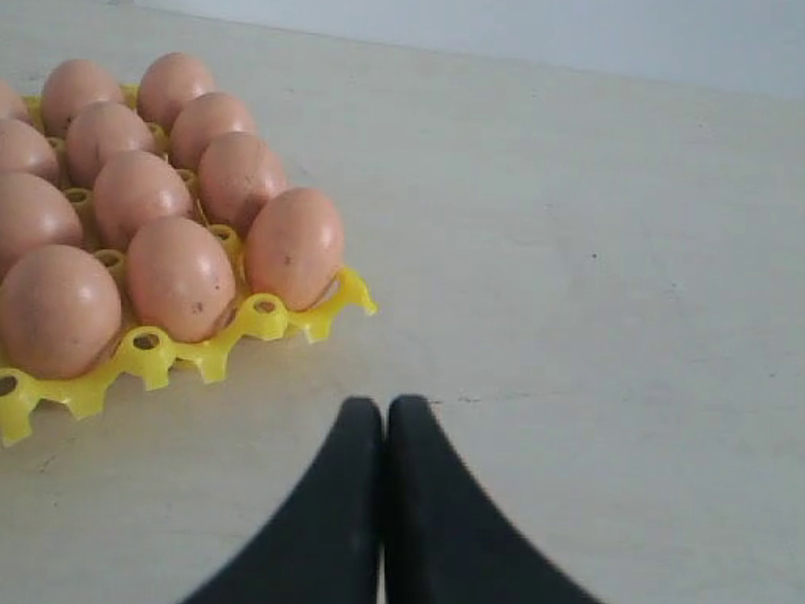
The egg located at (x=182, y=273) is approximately 4.0 cm in width.
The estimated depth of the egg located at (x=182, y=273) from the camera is 29.1 cm.
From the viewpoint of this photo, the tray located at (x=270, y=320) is 30.4 cm away.
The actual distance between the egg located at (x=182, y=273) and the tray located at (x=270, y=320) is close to 3.9 cm.
